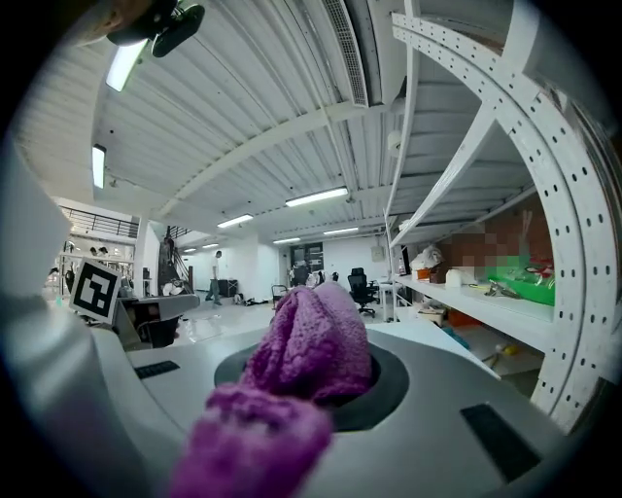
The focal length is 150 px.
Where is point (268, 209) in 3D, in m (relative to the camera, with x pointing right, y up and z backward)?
(-1.256, 1.104, -3.799)

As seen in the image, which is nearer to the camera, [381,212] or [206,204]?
[206,204]

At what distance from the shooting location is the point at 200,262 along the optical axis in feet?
18.424

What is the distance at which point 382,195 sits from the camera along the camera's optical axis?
3177 millimetres

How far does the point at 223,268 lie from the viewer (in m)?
5.525

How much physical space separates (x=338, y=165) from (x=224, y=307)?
5.324 m

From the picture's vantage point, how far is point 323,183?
9.288 ft

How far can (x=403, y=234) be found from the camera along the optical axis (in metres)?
1.083

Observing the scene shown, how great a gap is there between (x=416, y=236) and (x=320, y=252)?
4.514m

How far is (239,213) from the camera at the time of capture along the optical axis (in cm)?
379.4

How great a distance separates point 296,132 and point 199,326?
13.338 feet

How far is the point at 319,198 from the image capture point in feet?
8.739

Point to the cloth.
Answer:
(313, 341)

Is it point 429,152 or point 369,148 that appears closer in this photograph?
point 429,152

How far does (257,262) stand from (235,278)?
1245mm

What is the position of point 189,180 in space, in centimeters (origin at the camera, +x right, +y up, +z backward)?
(-239.4, 132.8, -211.7)

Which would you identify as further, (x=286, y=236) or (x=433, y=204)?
(x=286, y=236)

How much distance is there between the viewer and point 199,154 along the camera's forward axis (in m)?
1.633
